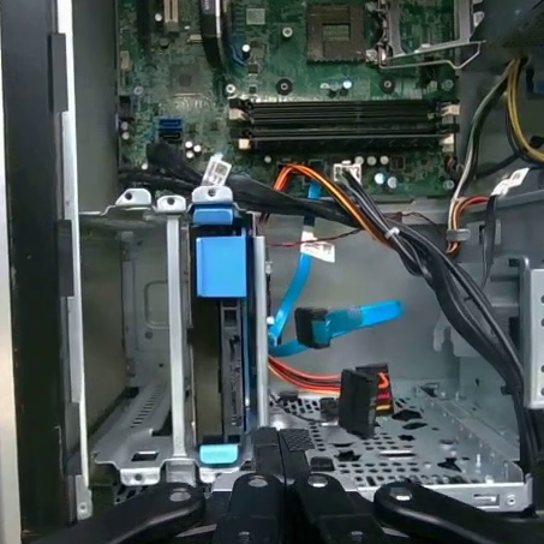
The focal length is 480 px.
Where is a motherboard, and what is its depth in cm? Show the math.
Pixel: (265, 70)
Endpoints: (119, 87), (456, 87)
Apparent size = 456 − 119 = 337 px
Physical size ≈ 24.3 cm
Depth = focal length × physical size / apparent size = 480 × 24.3 / 337 = 34.6 cm
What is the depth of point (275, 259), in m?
0.358
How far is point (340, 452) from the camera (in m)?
0.263
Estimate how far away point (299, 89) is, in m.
0.343
